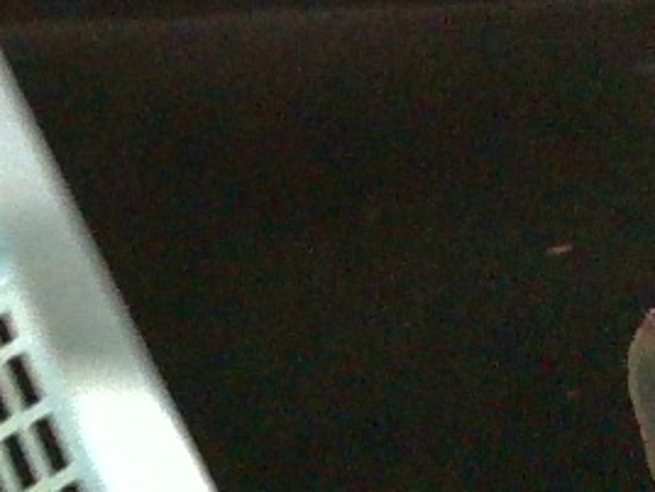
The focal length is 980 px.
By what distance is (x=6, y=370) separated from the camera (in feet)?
1.291

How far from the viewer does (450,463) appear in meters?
0.553

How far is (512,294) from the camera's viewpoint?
1.985ft

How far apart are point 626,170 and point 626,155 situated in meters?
0.012

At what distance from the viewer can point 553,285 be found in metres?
0.607

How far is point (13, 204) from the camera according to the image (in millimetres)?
205

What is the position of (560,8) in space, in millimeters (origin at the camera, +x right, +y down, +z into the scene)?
(165, -171, 721)

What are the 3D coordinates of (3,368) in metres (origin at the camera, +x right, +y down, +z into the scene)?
(-0.133, 0.051, 0.393)

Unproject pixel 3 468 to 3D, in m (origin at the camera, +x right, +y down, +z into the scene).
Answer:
(-0.127, 0.088, 0.380)

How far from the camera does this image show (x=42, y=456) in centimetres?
38.0

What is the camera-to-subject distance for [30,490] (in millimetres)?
379

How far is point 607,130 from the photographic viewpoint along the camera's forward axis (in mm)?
663

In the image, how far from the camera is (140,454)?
7.20 inches
